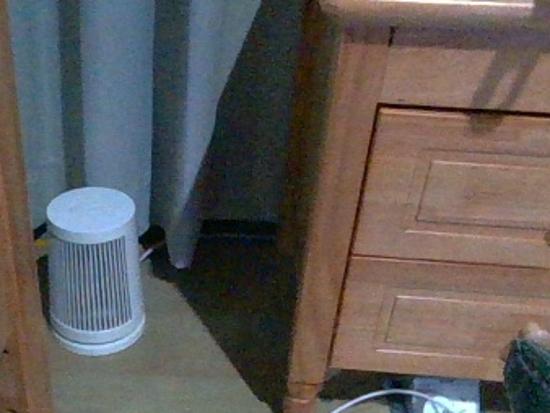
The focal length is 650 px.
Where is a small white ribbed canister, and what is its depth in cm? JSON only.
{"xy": [96, 270], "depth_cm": 81.4}
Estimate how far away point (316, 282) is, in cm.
63.0
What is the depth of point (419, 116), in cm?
53.6
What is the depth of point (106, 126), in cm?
89.7
